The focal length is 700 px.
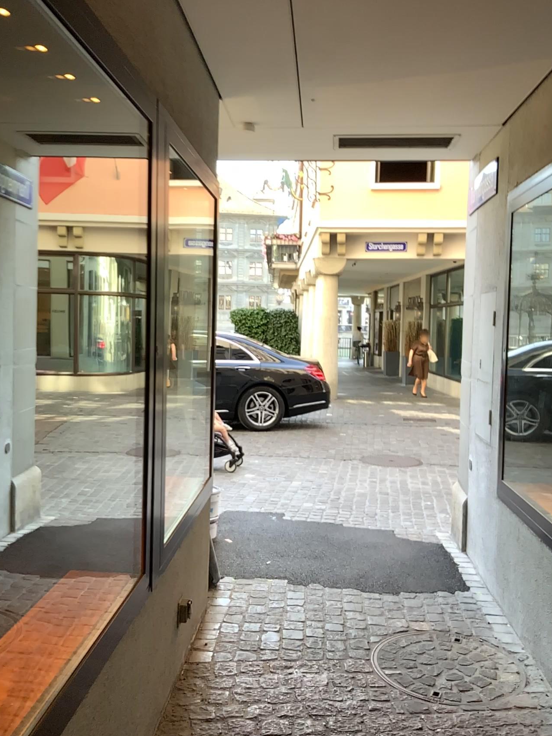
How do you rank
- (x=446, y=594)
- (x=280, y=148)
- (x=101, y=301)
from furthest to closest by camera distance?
(x=280, y=148) > (x=446, y=594) > (x=101, y=301)

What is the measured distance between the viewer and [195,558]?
3.26 meters

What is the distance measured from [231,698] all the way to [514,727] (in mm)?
1076

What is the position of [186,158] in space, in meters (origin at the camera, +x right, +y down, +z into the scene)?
(-0.36, -0.85, 2.80)

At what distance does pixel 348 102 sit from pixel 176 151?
1.20m

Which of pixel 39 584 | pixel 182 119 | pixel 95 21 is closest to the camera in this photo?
pixel 95 21

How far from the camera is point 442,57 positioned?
286 cm

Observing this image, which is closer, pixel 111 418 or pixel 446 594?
pixel 111 418

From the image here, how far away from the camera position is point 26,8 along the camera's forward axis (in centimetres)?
152

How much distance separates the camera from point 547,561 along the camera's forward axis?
297 centimetres

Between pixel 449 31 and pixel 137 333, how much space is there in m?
1.64

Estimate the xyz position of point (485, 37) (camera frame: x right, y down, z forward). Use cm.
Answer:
(81, -128, 266)

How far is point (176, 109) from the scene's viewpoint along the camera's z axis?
2571mm

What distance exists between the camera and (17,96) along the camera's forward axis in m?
1.86

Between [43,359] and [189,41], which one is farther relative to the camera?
[189,41]

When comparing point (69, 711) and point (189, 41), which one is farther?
point (189, 41)

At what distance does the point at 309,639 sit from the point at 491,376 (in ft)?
6.50

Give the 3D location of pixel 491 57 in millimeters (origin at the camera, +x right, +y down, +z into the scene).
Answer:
(896, -1289, 2859)

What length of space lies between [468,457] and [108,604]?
286 centimetres

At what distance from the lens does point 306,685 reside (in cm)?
290

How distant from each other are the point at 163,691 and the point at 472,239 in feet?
10.7

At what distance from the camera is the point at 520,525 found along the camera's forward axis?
326 cm

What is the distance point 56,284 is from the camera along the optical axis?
2263mm
